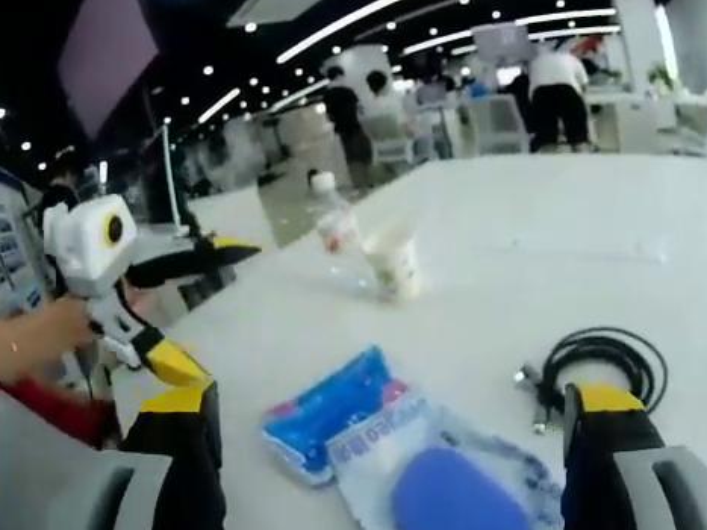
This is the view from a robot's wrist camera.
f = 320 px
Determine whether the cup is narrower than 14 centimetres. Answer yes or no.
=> yes
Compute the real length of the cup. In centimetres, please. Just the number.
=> 9.6
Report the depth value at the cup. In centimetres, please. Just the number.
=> 40.3
